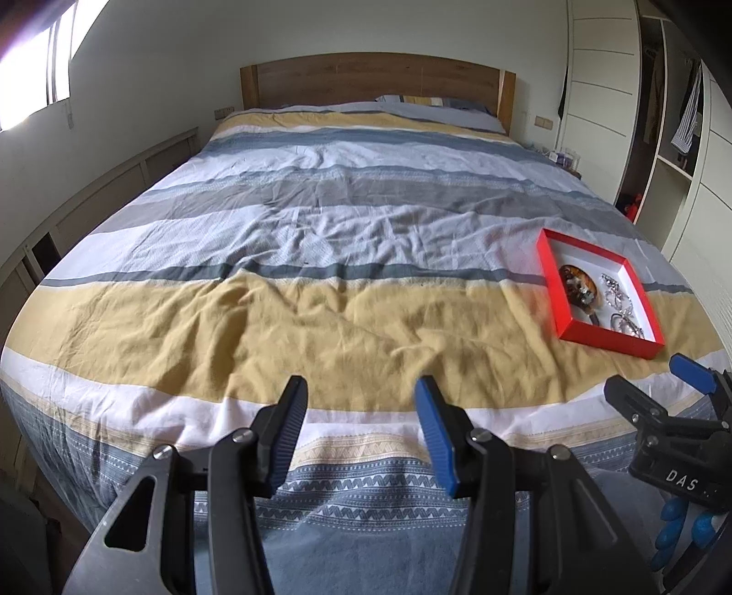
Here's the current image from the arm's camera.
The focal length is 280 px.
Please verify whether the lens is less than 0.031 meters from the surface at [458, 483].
no
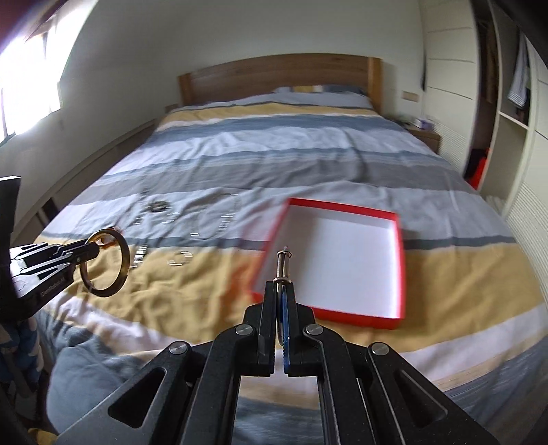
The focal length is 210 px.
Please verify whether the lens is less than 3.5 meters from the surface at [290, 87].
yes
